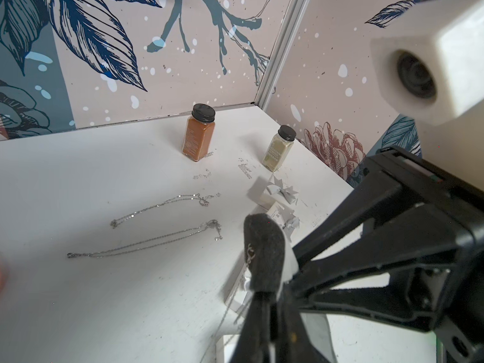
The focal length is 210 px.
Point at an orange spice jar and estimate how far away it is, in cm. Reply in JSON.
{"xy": [201, 122], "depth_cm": 40.8}
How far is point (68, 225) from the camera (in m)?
0.28
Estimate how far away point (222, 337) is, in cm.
26.0
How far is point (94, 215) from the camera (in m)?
0.30
